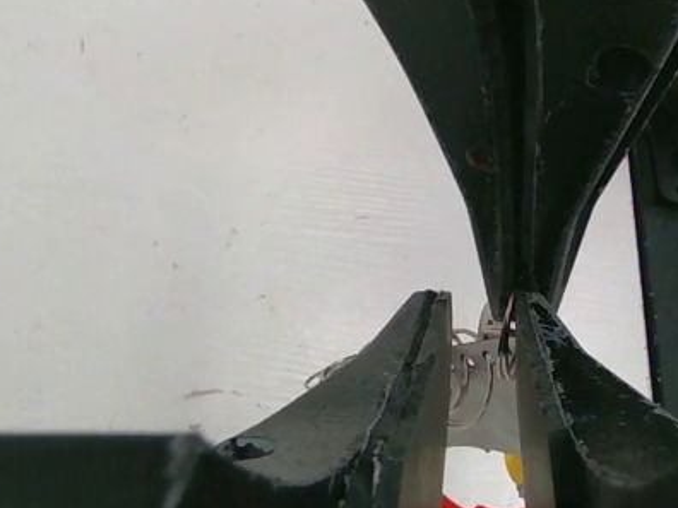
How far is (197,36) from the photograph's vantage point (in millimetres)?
490

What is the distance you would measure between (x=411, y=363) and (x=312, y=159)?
355 mm

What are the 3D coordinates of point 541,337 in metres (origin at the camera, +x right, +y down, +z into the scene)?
(0.031, 0.013, 0.110)

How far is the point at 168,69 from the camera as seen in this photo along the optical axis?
1.557ft

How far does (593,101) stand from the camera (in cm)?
10.2

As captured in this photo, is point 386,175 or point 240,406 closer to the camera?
point 240,406

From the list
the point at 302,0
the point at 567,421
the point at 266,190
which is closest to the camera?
the point at 567,421

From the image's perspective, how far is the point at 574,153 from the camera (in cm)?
11.4

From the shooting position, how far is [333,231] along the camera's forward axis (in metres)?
0.428

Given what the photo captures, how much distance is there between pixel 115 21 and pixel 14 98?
3.11 inches

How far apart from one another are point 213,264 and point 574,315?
200 millimetres

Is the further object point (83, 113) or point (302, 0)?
point (302, 0)

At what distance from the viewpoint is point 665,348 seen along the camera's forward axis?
40.4 centimetres

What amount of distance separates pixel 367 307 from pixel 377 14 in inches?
12.10

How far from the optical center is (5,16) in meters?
0.485

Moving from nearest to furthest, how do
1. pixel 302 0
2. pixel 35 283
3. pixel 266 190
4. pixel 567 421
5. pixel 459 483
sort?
1. pixel 567 421
2. pixel 459 483
3. pixel 35 283
4. pixel 266 190
5. pixel 302 0

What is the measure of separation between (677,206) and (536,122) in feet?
1.274

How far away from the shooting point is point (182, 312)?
0.400 meters

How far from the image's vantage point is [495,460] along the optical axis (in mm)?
370

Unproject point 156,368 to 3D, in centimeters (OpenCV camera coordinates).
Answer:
(-8.5, 5.5, 38.5)

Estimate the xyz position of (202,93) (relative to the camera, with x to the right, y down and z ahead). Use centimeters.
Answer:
(-7.9, -9.7, 46.8)

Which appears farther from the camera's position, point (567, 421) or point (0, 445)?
point (567, 421)
